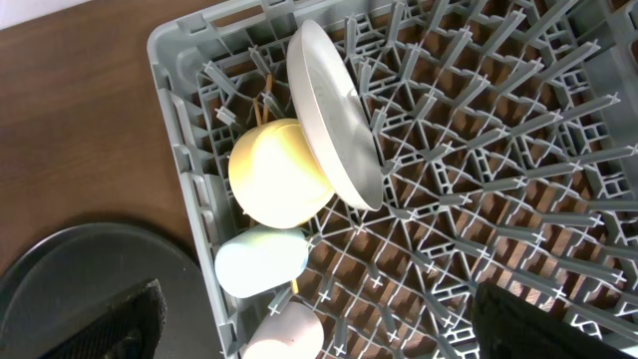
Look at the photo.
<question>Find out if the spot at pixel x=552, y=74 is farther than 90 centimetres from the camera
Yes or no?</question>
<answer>no</answer>
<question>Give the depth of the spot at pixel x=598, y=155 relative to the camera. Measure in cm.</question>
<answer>Around 34.7 centimetres.</answer>
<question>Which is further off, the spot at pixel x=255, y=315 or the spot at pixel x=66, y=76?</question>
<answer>The spot at pixel x=66, y=76 is further.</answer>
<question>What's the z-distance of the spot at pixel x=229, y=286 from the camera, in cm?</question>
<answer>Approximately 31.8 centimetres.</answer>
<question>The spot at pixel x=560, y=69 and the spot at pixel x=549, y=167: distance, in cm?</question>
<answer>My estimate is 11.2 centimetres.</answer>
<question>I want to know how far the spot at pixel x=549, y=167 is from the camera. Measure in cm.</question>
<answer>Estimated at 36.7 centimetres.</answer>
